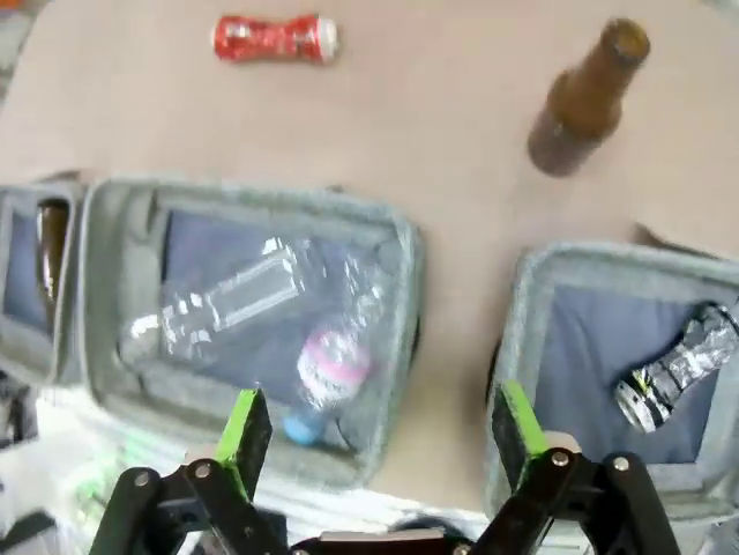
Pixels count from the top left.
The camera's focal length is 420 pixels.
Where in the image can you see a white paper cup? I can't find the white paper cup in this picture.
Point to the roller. This image doesn't seem to have a roller in it.
